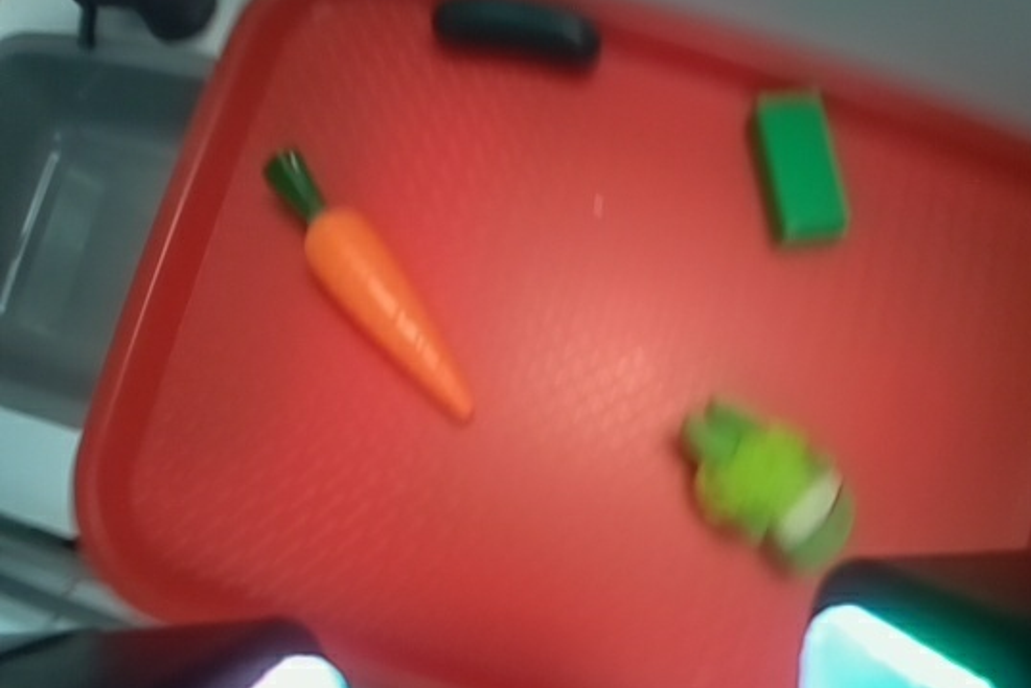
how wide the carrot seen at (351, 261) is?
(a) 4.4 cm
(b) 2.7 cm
(b) 2.7 cm

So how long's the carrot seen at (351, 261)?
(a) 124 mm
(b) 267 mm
(a) 124 mm

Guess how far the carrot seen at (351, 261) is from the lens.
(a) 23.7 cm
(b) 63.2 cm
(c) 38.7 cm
(a) 23.7 cm

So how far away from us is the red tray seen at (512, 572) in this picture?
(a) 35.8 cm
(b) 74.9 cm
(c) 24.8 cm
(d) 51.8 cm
(c) 24.8 cm

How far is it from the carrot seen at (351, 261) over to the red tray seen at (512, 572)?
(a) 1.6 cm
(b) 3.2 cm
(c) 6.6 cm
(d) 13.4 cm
(d) 13.4 cm

